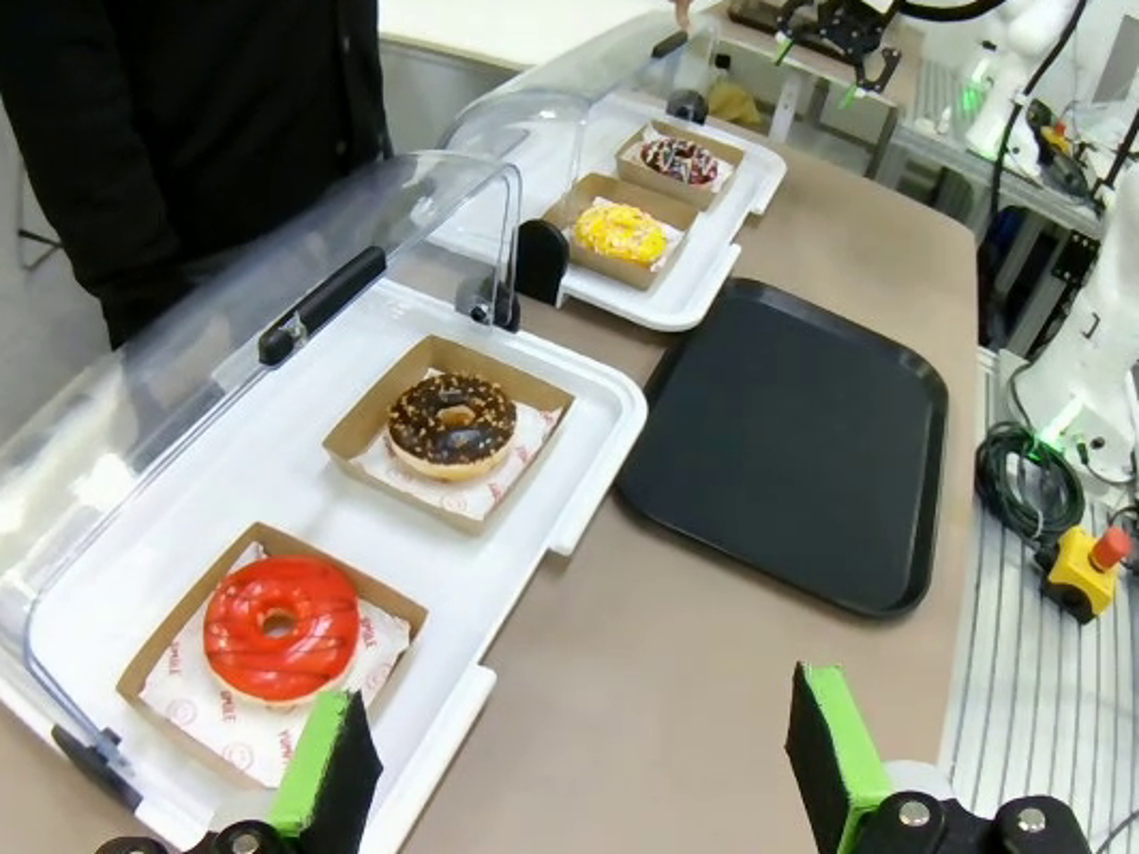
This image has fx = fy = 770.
Prompt: Measuring in pixels up from the bottom edge of the photo, is the red donut at (283, 621) at a greater height than the chocolate-glazed donut at (454, 420)?
Response: no

Prompt: With view-space z negative in front of the camera, would the red donut at (283, 621) or the yellow donut at (619, 232) have a z of smaller magnitude? Answer the yellow donut at (619, 232) or the red donut at (283, 621).
Response: the red donut

Prompt: To carry something from the yellow donut at (619, 232) over to the red donut at (283, 621), which direction in the camera image does the arm travel, right or left?
Response: left

Prompt: In standard image pixel coordinates, would the check x(the yellow donut at (619, 232)) > x(the red donut at (283, 621)) pass?
Response: yes

